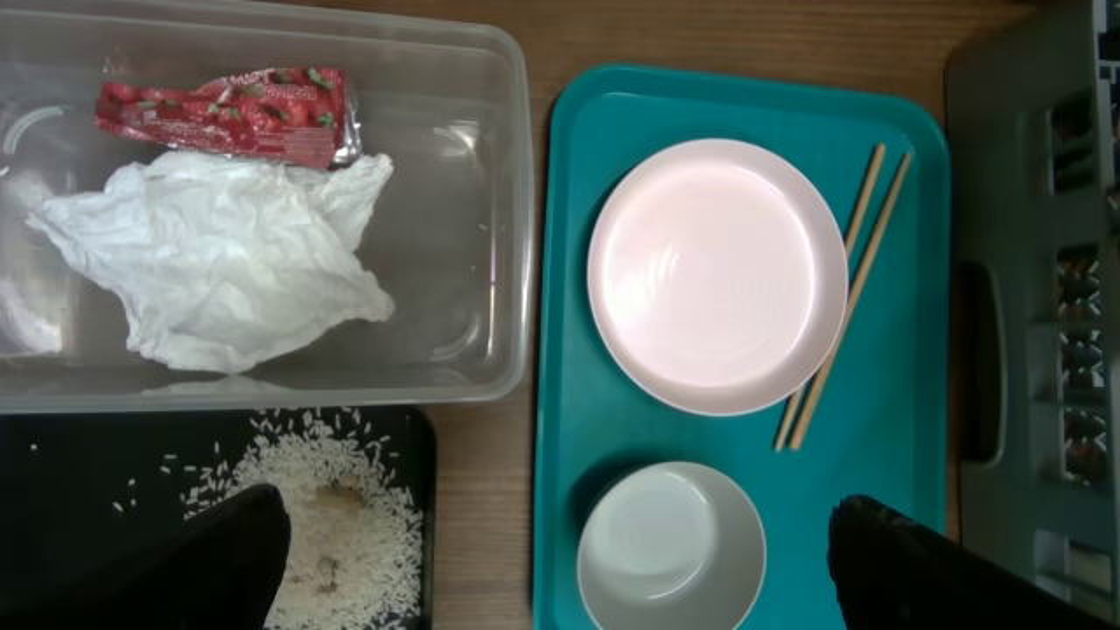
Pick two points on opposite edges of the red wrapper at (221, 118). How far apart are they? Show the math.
True size ~ 13.3 cm
Edge pixels: (95, 118), (352, 118)
Size in the image = 352 - 95 = 257 px
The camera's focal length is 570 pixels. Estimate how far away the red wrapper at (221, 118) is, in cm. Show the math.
Distance = focal length * true size / size in the image = 570 * 13.3 / 257 = 29.5 cm
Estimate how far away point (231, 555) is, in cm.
8.0
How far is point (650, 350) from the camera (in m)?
0.394
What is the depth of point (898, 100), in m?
0.419
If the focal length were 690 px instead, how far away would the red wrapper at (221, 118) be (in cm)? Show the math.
Distance = focal length * true size / size in the image = 690 * 13.3 / 257 = 35.7 cm
